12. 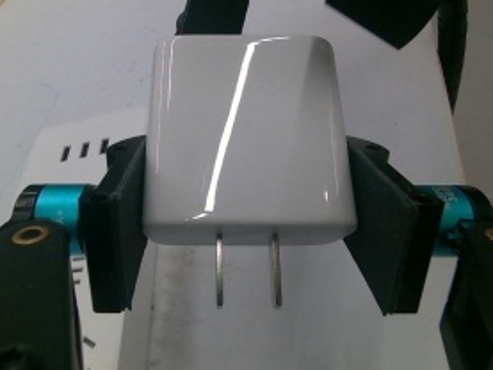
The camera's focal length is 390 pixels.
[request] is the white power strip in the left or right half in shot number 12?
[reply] left
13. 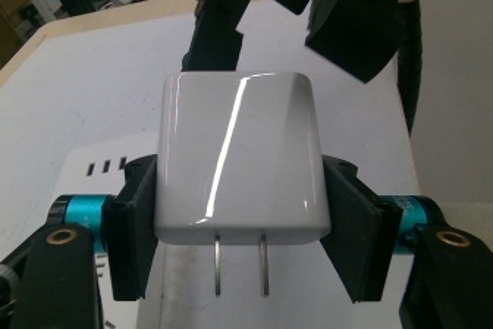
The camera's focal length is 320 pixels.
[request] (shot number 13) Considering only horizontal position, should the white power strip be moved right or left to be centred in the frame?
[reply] right
